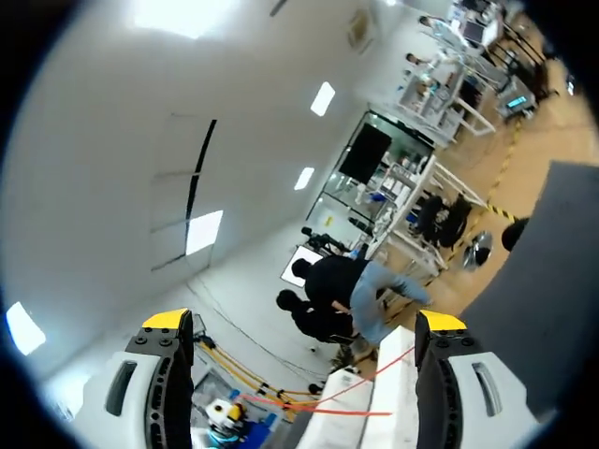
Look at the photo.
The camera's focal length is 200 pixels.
Operator: Is the spot at 393,263 more in the foreground than the spot at 367,296?
Robot: No.
Operator: Is the spot at 238,181 more in the foreground than the spot at 269,181?
Robot: Yes.
Operator: Is the spot at 280,301 more in the foreground than the spot at 302,222?
Robot: Yes.
